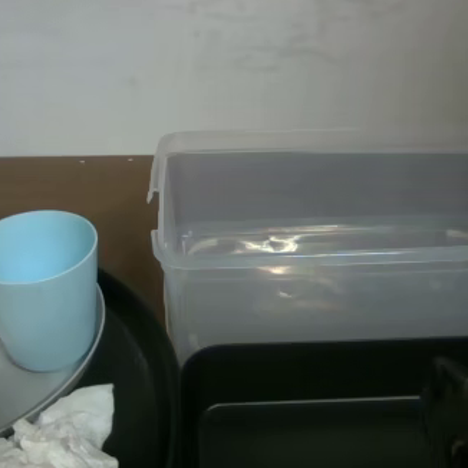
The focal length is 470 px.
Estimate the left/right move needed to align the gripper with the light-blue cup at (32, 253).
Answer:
0.113 m left
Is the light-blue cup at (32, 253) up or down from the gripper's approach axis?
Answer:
down
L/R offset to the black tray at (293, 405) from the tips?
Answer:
0.060 m right
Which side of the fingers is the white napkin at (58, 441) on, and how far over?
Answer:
0.069 m left
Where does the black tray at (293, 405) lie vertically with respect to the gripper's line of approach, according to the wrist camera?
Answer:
0.158 m down
